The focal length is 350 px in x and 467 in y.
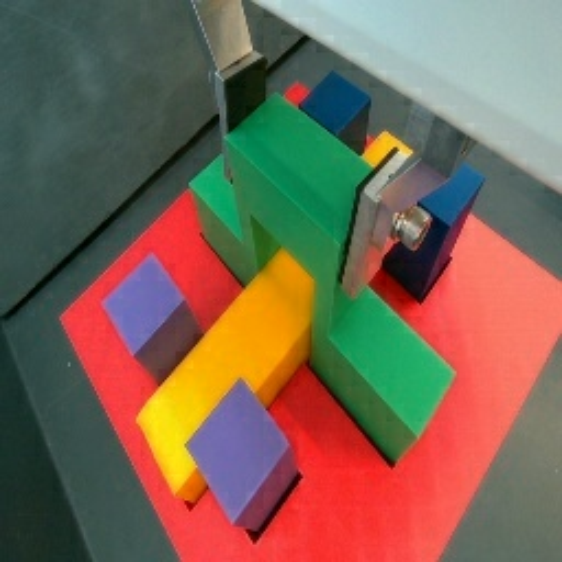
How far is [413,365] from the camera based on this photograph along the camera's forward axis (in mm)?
161

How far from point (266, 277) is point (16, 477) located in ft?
0.623

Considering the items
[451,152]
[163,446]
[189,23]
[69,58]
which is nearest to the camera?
[451,152]

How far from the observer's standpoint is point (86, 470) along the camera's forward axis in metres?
0.243

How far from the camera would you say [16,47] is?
0.927 ft

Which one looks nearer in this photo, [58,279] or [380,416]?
[380,416]

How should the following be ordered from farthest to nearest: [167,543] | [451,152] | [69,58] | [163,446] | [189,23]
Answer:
1. [189,23]
2. [69,58]
3. [167,543]
4. [163,446]
5. [451,152]

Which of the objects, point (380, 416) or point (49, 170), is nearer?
point (380, 416)

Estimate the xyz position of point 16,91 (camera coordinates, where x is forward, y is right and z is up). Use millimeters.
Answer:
(285, -216, 121)

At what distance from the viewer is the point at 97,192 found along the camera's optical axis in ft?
1.043

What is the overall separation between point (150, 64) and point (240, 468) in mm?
310

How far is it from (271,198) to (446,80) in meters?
0.087

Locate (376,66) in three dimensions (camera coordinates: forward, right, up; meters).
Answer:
(0.072, 0.021, 0.034)

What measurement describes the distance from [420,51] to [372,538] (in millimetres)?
159

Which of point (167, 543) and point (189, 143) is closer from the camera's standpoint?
point (167, 543)

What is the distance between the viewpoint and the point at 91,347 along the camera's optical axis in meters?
0.218

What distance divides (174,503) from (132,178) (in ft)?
0.780

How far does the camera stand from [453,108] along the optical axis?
0.064m

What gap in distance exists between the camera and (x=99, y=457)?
245 mm

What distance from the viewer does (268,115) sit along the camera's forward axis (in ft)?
0.498

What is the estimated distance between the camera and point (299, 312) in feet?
0.594

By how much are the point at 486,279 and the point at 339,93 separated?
4.79 inches

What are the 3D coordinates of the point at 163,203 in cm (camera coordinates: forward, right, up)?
(33.3, -10.7, 5.8)
